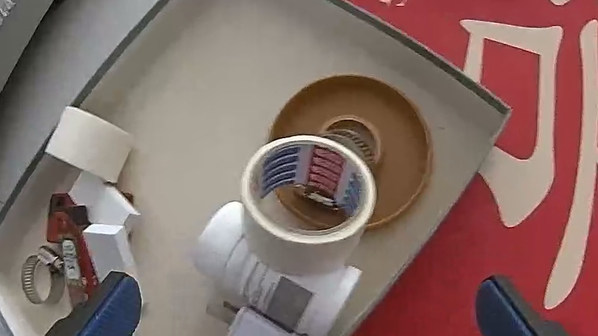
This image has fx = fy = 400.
If you cropped rows off the bottom of the photo one at a time, which of the brown disc or the tape roll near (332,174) would disappear first?
A) the tape roll B) the brown disc
-> A) the tape roll
A graduated filter darkens the photo progressively toward its bottom edge. Which of the tape roll or the brown disc gets darkened more?
A) the brown disc B) the tape roll
-> B) the tape roll
